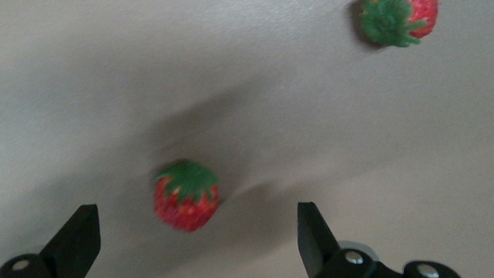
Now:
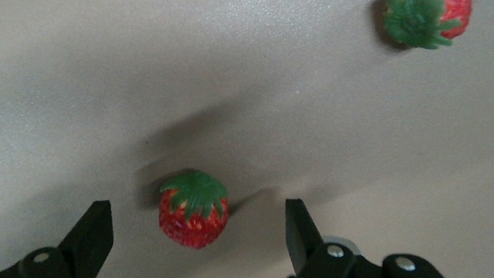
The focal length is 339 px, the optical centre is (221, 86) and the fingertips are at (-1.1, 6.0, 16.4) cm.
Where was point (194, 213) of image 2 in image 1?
[186, 199]
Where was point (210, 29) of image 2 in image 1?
[201, 29]
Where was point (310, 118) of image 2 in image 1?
[294, 111]
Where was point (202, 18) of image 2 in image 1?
[193, 20]
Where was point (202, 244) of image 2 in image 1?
[193, 227]
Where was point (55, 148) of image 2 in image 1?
[57, 141]
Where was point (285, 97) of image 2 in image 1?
[271, 92]
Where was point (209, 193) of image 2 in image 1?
[200, 181]
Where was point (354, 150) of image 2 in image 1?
[335, 141]
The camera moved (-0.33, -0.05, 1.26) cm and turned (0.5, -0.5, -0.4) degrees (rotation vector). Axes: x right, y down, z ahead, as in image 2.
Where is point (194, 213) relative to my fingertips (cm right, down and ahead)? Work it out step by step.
In image 1: (186, 199)
Lens distortion: small
With the camera's turn undone = (186, 199) rotated by (-0.5, 0.5, 0.4) degrees = (188, 202)
Shift in y = 202 - 213 = -11 px
Pixels from centre = 202 - 86 = 116 px
Depth = (focal length * move down - pixels from centre * move ahead) / shift = (339 * (-0.05) - 116 * 1.26) / (-11) = (-16.95 - 146.16) / (-11) = -163.11 / (-11) = 14.8 cm
Right of the camera = (x - centre x) * depth / focal length = (194 - 221) * 14.8 / 339 = -1.2 cm
Down from the camera = (y - centre y) * depth / focal length = (213 - 86) * 14.8 / 339 = 5.5 cm
From the fingertips = (right, down, depth) - fingertips = (-1.2, 5.5, 14.8) - (-1.1, 6.0, 16.4) = (-0.1, -0.5, -1.6) cm
Between the fingers? yes
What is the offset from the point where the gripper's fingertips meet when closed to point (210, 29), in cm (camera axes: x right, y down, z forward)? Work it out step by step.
In image 1: (201, 29)
Lens distortion: small
With the camera's turn undone = (201, 29) rotated by (-0.5, 0.5, 0.4) degrees = (204, 32)
Shift in x = 204 - 210 = -6 px, too small to triangulate
Depth ~ 15.4 cm
Right of the camera = (x - centre x) * depth / focal length = (210 - 221) * 15.4 / 339 = -0.5 cm
Down from the camera = (y - centre y) * depth / focal length = (29 - 86) * 15.4 / 339 = -2.6 cm
From the fingertips = (right, down, depth) - fingertips = (-0.5, -2.6, 15.4) - (-1.1, 6.0, 16.4) = (0.6, -8.6, -1.0) cm
Between the fingers? no
